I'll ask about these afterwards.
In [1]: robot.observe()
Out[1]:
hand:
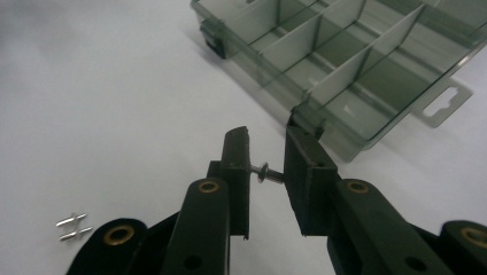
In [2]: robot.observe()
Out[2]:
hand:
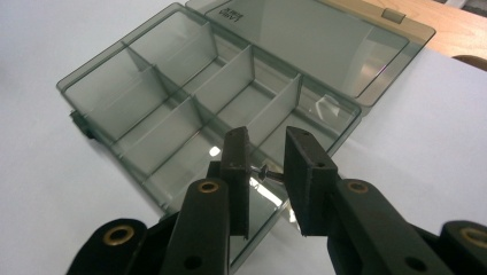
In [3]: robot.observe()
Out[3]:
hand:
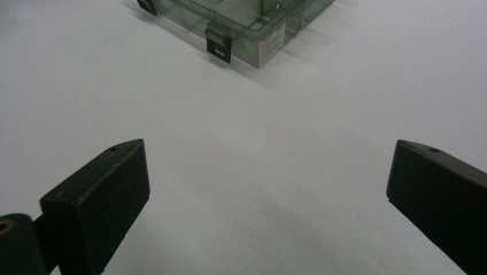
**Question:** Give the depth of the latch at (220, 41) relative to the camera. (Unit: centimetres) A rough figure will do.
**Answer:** Around 21 cm

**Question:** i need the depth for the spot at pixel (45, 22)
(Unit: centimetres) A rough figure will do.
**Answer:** Around 29 cm

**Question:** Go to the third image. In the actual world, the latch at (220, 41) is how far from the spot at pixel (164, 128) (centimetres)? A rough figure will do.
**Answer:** Around 9 cm

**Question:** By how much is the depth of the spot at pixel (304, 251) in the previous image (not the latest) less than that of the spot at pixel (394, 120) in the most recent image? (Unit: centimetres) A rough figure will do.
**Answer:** 3 cm

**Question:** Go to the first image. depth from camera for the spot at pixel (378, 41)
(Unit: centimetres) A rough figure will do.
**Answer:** Around 18 cm

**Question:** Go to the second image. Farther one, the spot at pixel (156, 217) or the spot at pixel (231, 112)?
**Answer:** The spot at pixel (231, 112)

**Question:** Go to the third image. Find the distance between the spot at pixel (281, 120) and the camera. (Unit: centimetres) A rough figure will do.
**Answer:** Around 20 cm

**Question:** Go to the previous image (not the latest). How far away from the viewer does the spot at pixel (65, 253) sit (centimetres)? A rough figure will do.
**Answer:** Around 18 cm

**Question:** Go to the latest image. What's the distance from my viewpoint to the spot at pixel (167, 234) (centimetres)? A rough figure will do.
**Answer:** Around 16 cm

